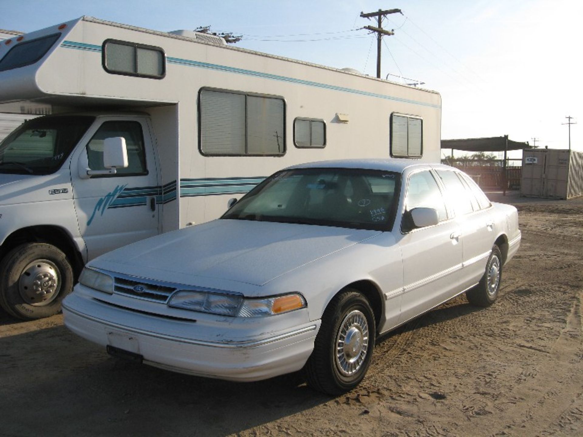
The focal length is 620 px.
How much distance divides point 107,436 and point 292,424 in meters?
1.08

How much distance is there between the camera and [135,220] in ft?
21.6

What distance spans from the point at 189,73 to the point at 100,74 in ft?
3.62

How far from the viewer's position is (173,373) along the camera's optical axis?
4609mm

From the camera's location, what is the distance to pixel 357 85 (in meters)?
9.25

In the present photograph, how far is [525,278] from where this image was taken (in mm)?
8211

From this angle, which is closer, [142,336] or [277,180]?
[142,336]

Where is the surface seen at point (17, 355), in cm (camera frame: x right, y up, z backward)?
(-221, -111, -497)

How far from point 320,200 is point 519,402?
2.18m

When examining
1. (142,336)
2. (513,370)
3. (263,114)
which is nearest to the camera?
(142,336)

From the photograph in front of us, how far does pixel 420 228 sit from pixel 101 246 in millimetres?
3247

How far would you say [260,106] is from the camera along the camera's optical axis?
770cm

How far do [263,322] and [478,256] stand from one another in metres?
3.20

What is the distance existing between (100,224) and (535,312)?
4.58m

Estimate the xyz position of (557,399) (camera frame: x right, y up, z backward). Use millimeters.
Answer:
(1804, -1230, -4188)

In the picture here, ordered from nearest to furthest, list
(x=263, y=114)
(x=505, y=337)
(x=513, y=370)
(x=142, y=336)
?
(x=142, y=336)
(x=513, y=370)
(x=505, y=337)
(x=263, y=114)

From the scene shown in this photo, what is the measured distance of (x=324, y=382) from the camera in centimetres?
399

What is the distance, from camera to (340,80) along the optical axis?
8930 millimetres

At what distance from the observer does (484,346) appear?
210 inches

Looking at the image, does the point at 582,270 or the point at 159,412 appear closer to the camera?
the point at 159,412

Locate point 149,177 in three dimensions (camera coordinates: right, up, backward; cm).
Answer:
(-154, 44, -673)

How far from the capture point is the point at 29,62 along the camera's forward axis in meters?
5.82

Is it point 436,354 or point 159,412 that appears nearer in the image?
point 159,412
